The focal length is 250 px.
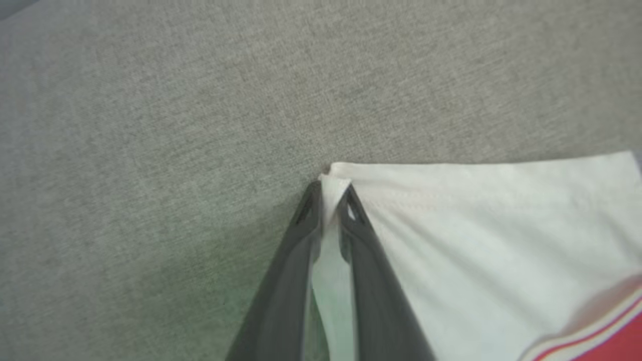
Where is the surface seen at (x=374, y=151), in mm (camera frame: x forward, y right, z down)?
(77, 17, -7)

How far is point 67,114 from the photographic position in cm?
7.7

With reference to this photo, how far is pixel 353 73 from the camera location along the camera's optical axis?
76 mm

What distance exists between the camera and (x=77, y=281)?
7.9 centimetres

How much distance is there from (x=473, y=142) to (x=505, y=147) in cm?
1.1

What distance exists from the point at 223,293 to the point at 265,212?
0.100ft

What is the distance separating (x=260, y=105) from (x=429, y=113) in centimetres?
5.3

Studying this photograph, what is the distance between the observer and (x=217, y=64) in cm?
7.7

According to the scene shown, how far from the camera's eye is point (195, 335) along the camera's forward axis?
0.080 m

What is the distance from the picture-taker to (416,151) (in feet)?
0.252

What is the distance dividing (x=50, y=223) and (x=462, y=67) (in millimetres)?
145

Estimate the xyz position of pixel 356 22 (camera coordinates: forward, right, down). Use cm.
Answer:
(7.6, 1.1, -4.7)

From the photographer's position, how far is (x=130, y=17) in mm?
77

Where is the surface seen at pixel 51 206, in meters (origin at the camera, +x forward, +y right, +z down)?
(0.077, -0.090, 0.012)

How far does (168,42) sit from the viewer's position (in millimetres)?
77

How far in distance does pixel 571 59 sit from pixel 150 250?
15.4 centimetres

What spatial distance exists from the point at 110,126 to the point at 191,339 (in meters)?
0.075

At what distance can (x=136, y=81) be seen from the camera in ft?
0.252
